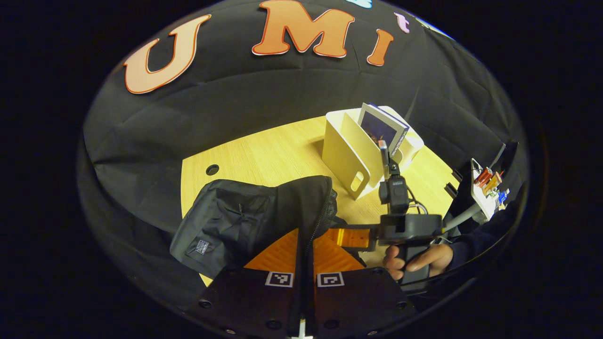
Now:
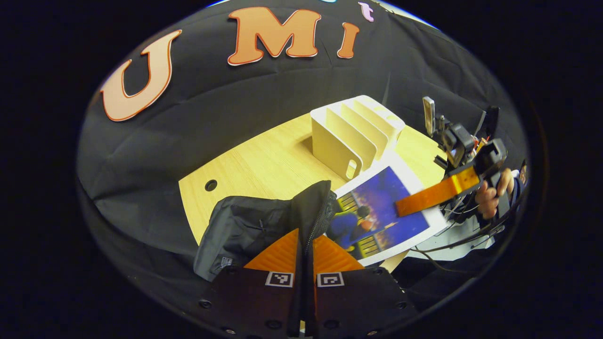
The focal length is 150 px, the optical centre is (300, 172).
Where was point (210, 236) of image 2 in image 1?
[192, 217]
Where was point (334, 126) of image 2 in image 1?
[349, 132]
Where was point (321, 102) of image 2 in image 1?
[340, 106]
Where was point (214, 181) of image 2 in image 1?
[216, 166]
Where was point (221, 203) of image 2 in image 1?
[209, 185]
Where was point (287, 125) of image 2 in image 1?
[303, 124]
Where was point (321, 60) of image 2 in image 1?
[348, 63]
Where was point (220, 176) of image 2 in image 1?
[223, 163]
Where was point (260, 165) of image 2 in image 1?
[264, 159]
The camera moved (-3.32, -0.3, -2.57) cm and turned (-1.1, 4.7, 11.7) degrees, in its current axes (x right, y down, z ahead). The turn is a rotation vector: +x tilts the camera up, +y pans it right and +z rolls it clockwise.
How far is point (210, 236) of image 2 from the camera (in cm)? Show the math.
In image 1: (192, 217)
Lens distortion: too large to triangulate
Depth ≈ 29.3 cm
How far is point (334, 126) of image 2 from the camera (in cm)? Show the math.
In image 1: (349, 132)
Lens distortion: too large to triangulate
Depth ≈ 48.7 cm
